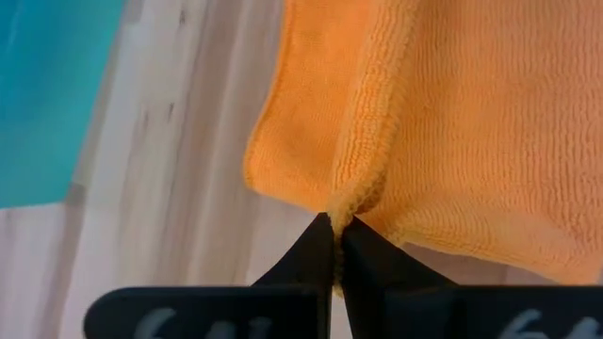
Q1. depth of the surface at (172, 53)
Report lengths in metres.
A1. Roughly 0.254 metres from the viewpoint.

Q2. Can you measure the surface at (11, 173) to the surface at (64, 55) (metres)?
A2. About 0.100 metres apart.

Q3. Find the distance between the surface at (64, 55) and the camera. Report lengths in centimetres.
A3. Estimated at 24.0 centimetres.

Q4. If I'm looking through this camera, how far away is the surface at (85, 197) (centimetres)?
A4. I'd say 27.8 centimetres.

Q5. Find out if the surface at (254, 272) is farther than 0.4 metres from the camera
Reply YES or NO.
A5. NO

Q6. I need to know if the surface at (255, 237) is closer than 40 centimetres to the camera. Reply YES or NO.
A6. YES

